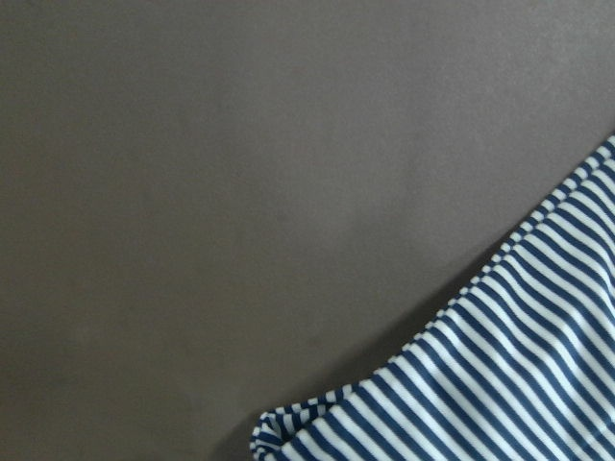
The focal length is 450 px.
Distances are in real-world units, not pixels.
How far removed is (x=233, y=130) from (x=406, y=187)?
6.6cm

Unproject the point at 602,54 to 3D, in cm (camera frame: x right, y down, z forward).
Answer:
(11.3, -6.9, 17.0)

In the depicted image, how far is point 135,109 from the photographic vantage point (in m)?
0.15

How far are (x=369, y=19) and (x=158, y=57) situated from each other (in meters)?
0.07

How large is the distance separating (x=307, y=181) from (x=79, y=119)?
8.0 centimetres

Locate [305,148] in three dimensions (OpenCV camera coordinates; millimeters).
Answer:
(-1, -30, 160)

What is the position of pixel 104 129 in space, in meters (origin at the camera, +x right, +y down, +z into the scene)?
(-0.069, -0.035, 0.151)

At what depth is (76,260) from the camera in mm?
152

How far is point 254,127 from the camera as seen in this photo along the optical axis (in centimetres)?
15.7

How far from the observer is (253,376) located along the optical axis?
0.526 ft

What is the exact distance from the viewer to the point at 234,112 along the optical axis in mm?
156

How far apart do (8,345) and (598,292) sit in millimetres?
210

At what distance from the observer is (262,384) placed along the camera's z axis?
161mm

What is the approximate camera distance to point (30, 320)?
0.15m

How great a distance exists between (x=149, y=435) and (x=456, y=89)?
166mm

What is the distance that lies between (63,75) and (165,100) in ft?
0.11

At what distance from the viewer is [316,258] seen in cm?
16.2

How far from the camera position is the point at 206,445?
0.16 metres
